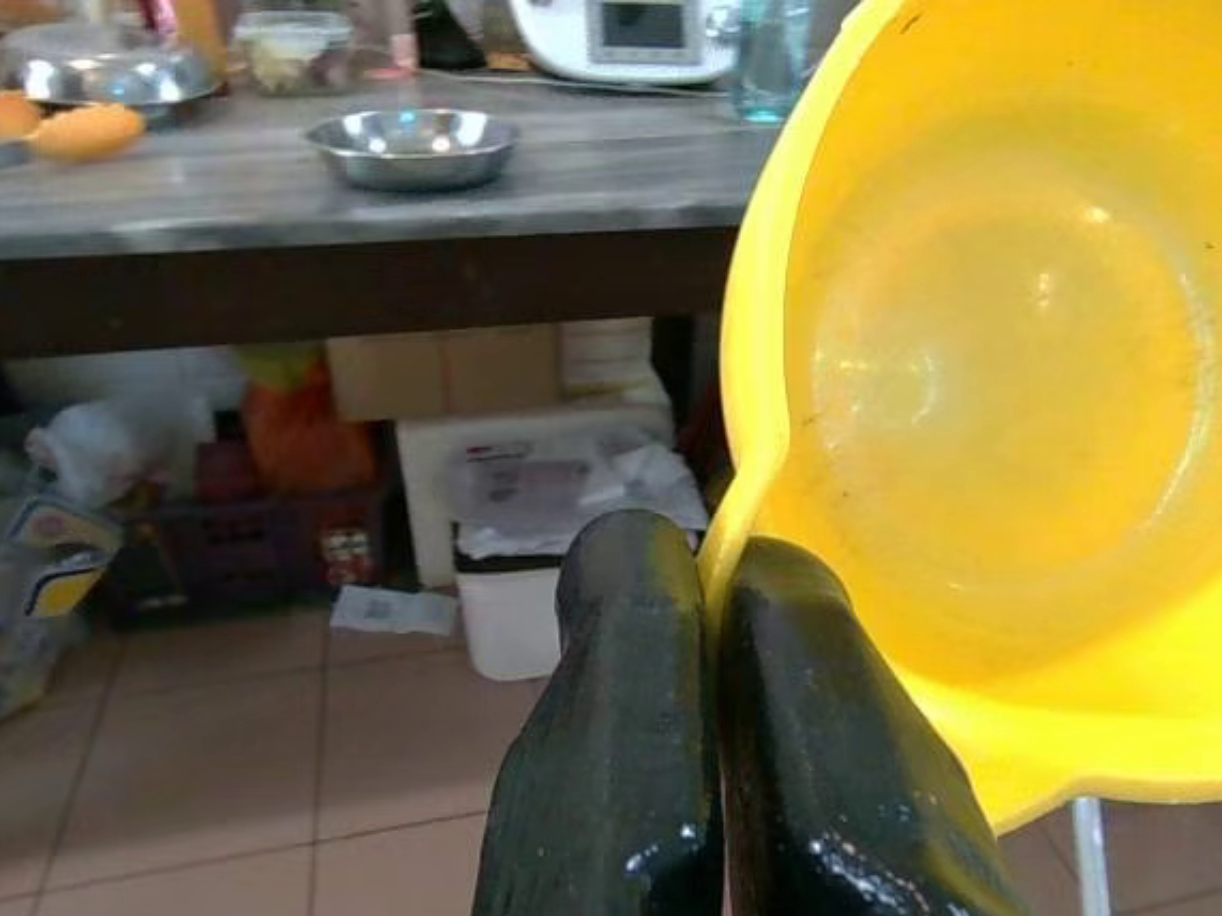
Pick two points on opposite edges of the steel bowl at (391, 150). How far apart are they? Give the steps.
True span ≈ 13.1 cm
Opposite edges: (319, 150), (510, 150)
Span in pixels = 510 - 319 = 191 px
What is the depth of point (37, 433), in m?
1.104
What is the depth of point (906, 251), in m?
0.142
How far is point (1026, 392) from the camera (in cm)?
14.9
